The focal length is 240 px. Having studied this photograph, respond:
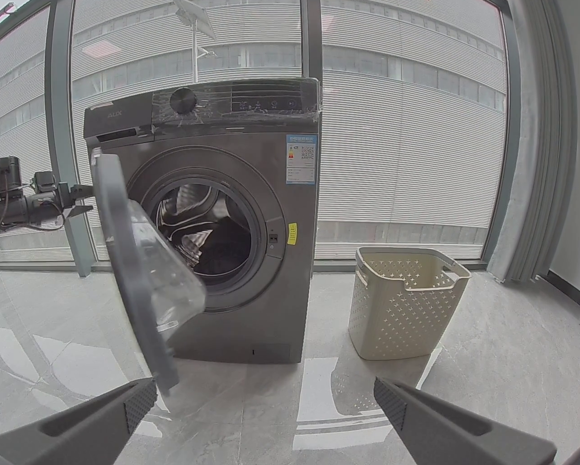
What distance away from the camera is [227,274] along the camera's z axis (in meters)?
0.65

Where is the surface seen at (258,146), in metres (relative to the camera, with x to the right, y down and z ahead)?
(-0.066, -0.191, 0.504)

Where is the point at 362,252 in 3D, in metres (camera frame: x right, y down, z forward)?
(0.275, 0.071, 0.876)

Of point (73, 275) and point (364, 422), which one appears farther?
point (73, 275)

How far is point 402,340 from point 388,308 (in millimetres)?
169

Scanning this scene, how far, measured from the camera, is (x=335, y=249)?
1.42 metres

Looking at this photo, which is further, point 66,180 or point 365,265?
point 66,180

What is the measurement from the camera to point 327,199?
1.31 m

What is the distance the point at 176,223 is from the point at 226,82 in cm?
36.8

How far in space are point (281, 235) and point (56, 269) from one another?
6.046 ft

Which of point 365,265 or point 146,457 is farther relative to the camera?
point 365,265

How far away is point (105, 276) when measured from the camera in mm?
1218

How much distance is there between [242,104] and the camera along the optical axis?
1.539ft

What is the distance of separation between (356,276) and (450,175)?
1.08m

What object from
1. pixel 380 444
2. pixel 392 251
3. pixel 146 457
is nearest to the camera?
pixel 146 457

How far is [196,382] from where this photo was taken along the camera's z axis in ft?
2.03

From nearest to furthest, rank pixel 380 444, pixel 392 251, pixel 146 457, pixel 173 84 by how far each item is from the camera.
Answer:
pixel 146 457
pixel 380 444
pixel 392 251
pixel 173 84

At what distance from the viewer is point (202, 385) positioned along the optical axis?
61.2 cm

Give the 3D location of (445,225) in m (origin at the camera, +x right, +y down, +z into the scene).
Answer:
(1.047, -0.071, 1.458)

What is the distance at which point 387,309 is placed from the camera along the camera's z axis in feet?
2.23

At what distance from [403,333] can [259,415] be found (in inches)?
21.01

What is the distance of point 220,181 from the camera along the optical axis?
0.53 m

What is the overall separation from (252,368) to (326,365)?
25.7 centimetres
